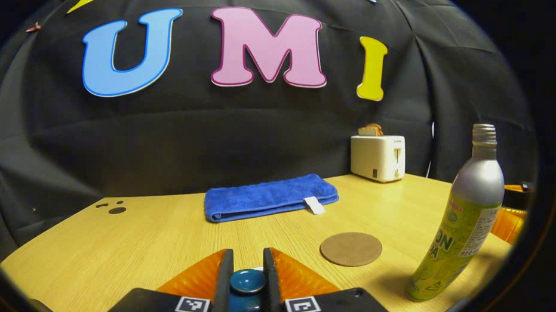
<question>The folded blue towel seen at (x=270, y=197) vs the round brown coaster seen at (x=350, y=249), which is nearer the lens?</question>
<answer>the round brown coaster</answer>
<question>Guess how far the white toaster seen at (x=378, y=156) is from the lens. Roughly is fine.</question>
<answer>57 cm</answer>
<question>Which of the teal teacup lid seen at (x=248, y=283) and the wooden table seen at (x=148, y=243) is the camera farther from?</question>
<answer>the wooden table</answer>
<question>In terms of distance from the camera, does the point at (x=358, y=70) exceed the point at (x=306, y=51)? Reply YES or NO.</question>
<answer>YES</answer>
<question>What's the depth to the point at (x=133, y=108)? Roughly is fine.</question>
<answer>39 cm</answer>
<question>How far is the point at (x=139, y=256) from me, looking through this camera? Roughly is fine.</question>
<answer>20 cm</answer>
